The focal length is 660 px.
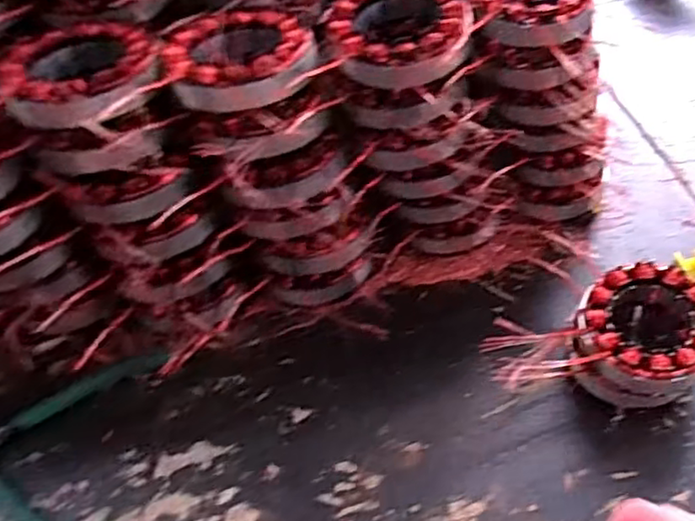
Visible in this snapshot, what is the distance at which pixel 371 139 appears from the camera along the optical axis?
0.446 meters

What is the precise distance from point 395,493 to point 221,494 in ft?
0.353

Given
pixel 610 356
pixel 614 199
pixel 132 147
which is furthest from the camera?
pixel 614 199

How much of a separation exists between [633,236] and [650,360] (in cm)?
16.4

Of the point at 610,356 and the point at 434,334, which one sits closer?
the point at 610,356

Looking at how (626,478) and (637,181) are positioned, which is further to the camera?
(637,181)

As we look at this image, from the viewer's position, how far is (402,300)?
1.658 ft

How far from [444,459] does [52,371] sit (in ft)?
0.920

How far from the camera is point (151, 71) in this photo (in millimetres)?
426

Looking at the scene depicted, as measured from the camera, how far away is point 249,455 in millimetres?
451

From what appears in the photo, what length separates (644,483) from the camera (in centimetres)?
37.6

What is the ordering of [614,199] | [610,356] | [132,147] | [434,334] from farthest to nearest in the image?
[614,199], [434,334], [132,147], [610,356]

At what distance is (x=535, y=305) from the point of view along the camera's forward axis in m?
0.480

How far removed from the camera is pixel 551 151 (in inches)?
18.90

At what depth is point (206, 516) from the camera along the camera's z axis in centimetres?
43.0

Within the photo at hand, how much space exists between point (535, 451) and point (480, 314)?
0.113 meters

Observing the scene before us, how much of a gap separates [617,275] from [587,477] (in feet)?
0.426

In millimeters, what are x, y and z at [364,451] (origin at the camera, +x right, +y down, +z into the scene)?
(15, 123, 434)

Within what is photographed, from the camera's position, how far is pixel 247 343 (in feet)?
1.688

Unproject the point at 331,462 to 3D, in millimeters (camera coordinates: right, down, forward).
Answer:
(-6, 128, 432)

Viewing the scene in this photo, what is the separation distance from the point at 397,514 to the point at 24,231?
0.946 ft

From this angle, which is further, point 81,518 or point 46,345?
point 46,345

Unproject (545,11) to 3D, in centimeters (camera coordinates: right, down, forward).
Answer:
(12.3, -15.4, 39.2)
